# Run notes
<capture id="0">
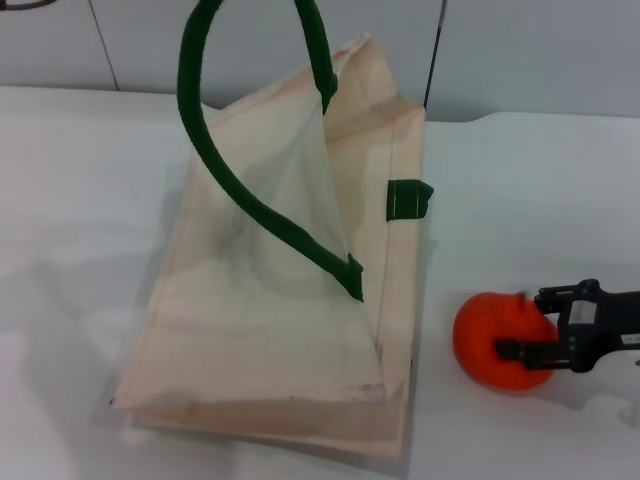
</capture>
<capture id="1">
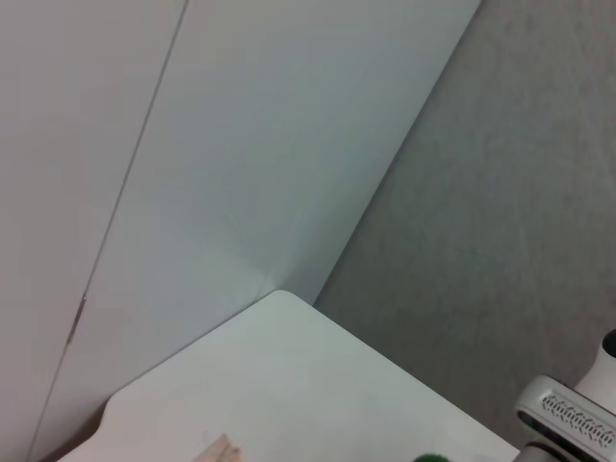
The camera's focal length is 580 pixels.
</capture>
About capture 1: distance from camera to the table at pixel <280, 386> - 699 millimeters
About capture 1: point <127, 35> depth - 338 millimeters
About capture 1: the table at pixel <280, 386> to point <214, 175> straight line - 300 millimeters
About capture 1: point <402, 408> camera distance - 762 millimeters
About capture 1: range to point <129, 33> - 338 millimeters
